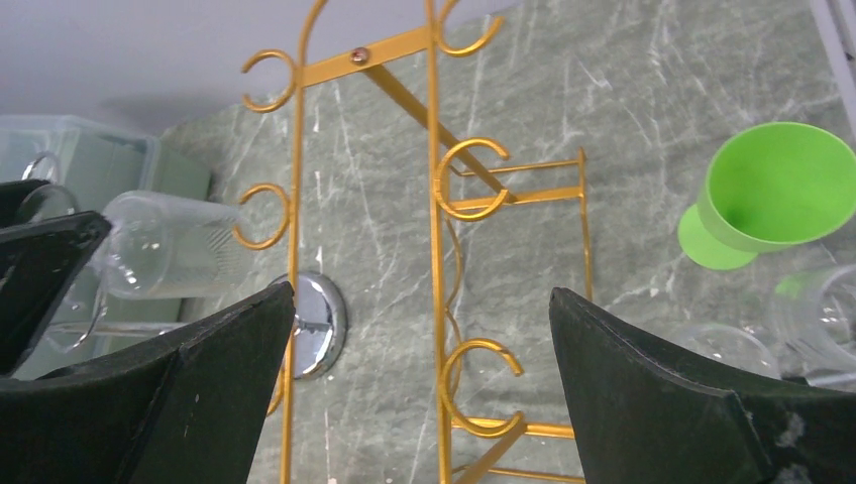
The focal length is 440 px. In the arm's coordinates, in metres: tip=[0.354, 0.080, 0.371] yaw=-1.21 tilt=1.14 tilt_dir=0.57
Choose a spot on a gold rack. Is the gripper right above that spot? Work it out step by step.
Gold rack: at (441, 201)
Spot straight below the gripper: (446, 300)
Error right in the image: about -0.001 m
Error up in the image: about 0.040 m
Image right, in the arm's axes = (cos(yaw), sin(yaw)) = (cos(-1.21), sin(-1.21)) = (0.353, -0.936)
Image up, in the arm's axes = (-sin(yaw), cos(yaw)) = (0.936, 0.353)
Move = error right * image right + error up * image up = -0.001 * (0.353, -0.936) + 0.040 * (0.936, 0.353) = (0.037, 0.015) m
Goal = tip + move = (0.354, 0.080) + (0.037, 0.015) = (0.391, 0.095) m
Distance to move = sqrt(0.037^2 + 0.015^2) = 0.040 m
Lined up (within 0.02 m)? 0.040 >= 0.02, so no
